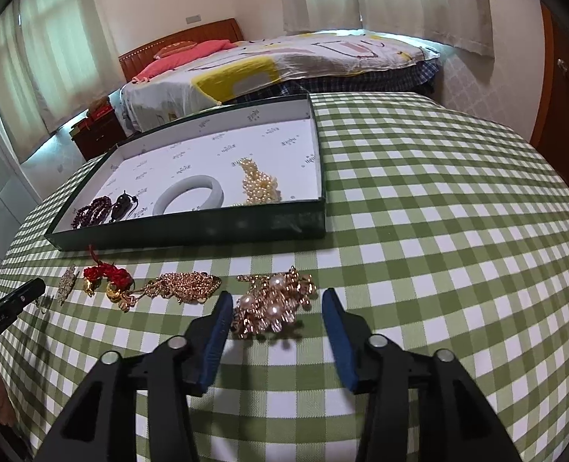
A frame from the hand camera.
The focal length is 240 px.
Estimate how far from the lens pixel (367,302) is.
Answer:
12.4 cm
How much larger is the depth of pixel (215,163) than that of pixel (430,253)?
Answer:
11.1 cm
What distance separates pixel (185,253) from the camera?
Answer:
16.9 cm
